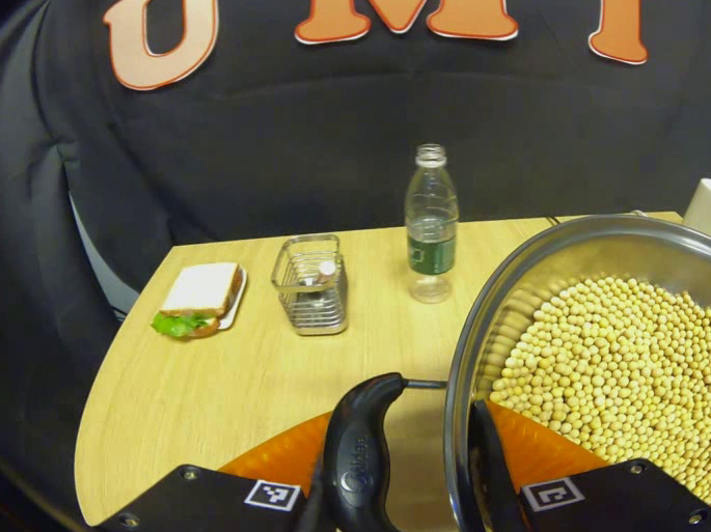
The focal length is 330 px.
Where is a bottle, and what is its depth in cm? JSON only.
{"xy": [432, 196], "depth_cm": 35.2}
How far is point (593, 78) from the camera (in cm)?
47.0
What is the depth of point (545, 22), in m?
0.401
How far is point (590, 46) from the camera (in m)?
0.425
